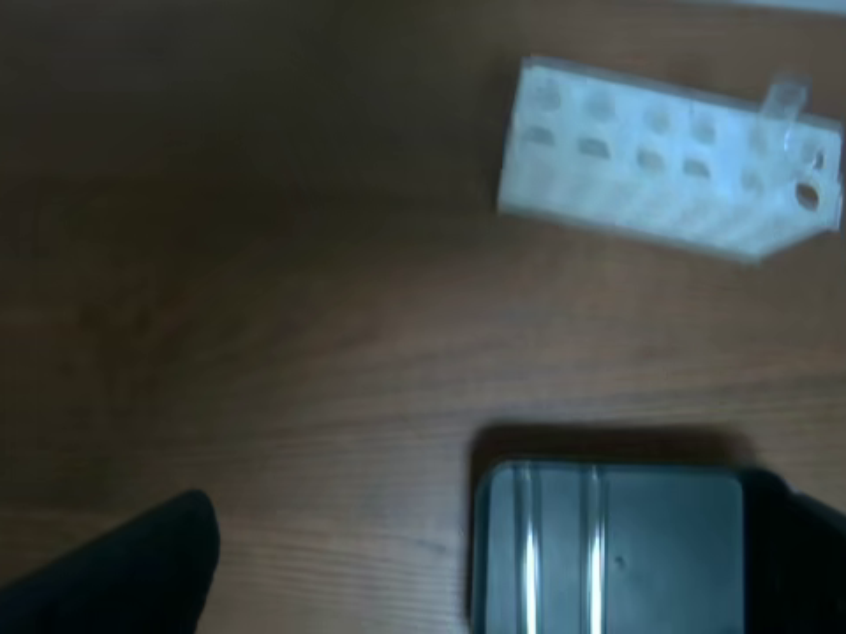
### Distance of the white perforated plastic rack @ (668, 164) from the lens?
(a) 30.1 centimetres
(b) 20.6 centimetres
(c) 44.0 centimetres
(a) 30.1 centimetres

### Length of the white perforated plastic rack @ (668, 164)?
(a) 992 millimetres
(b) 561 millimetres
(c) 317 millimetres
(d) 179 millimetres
(d) 179 millimetres

